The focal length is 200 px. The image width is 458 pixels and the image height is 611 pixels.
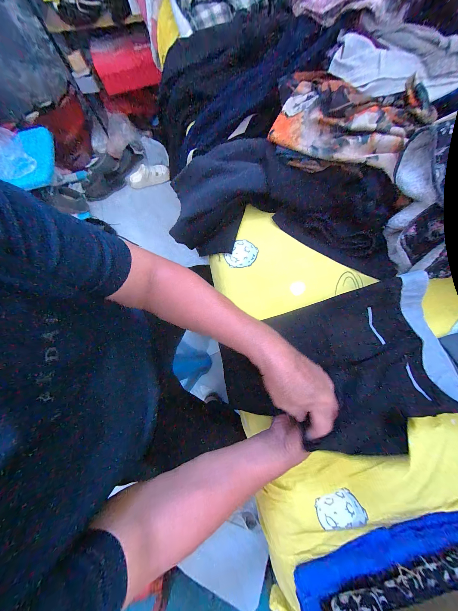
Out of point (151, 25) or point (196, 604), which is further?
point (151, 25)

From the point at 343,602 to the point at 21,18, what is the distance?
2172 millimetres

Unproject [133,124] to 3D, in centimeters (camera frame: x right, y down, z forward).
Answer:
(-59.9, -114.0, 126.8)

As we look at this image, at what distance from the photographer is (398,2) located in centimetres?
37.9

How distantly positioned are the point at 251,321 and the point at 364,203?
393 millimetres

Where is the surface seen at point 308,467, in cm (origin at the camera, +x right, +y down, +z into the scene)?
(15.6, 31.8, 39.6)

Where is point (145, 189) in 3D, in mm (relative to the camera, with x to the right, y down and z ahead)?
(-553, -763, 1330)

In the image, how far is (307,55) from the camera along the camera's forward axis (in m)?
0.494

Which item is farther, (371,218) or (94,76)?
(94,76)

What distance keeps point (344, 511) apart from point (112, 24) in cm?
191.4

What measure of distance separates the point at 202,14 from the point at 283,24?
28.0 centimetres

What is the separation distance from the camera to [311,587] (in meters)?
0.332

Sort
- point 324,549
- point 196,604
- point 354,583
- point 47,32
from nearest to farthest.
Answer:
point 354,583
point 324,549
point 196,604
point 47,32

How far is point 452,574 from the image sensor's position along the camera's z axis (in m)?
0.281

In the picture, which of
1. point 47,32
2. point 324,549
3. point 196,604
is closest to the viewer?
point 324,549

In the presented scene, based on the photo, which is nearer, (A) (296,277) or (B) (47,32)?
(A) (296,277)

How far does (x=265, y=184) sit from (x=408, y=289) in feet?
1.315

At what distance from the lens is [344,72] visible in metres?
0.420

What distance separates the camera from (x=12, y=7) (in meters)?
0.885

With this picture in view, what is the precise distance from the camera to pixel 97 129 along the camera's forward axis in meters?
1.228

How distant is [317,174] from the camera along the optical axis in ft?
1.462

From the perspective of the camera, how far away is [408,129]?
0.376 m

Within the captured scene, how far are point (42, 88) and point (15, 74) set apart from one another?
11.4cm
